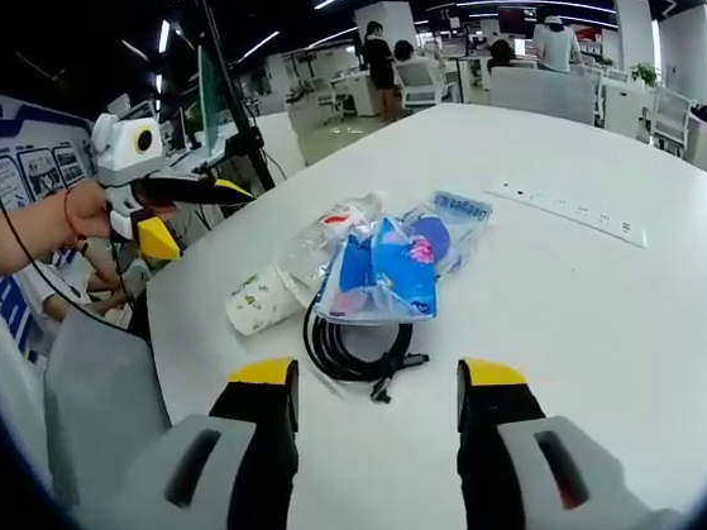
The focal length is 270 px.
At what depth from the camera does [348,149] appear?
0.69 m

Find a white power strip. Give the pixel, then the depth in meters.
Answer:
[567, 214], 0.299 meters

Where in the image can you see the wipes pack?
(381,273)

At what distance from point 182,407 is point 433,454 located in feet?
0.93

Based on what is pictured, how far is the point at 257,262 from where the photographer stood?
415 millimetres

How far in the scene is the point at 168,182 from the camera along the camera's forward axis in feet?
0.79

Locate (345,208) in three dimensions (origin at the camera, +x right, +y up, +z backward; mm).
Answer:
(-10, 76, -352)

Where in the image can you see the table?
[662, 328]

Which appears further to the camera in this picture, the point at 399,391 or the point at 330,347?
the point at 330,347

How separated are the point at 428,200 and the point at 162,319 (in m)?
0.49

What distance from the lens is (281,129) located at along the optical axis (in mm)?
1851

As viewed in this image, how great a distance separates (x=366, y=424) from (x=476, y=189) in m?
0.39

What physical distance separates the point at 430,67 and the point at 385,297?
275.5 centimetres

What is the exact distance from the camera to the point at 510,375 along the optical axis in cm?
7.6

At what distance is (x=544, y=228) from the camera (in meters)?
0.30

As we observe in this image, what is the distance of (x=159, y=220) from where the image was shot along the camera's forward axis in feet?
0.54

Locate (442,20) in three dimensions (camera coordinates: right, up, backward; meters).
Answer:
(1.038, 2.972, -2.094)

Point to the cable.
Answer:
[358, 351]

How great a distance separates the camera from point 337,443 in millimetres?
195

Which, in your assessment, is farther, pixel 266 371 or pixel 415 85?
pixel 415 85

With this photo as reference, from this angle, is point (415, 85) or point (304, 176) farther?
point (415, 85)
